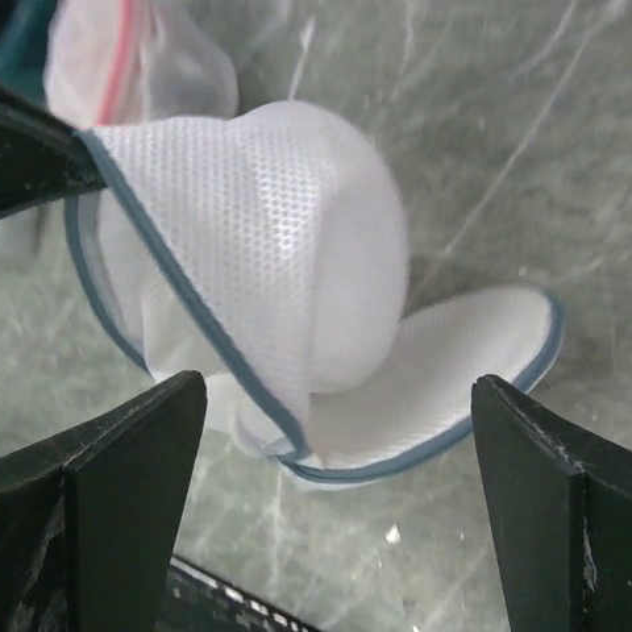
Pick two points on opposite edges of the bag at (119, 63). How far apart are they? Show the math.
True size ≈ 13.7 cm
Endpoints: (48, 63), (231, 63)
Size in pixels = 231 - 48 = 183 px
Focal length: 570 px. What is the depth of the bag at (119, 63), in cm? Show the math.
Distance = focal length * true size / size in pixels = 570 * 13.7 / 183 = 42.7 cm
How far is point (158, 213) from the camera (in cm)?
21.2
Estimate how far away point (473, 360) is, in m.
0.291
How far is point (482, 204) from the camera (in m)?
0.372
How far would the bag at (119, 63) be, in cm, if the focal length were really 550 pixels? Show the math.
Distance = focal length * true size / size in pixels = 550 * 13.7 / 183 = 41.2 cm
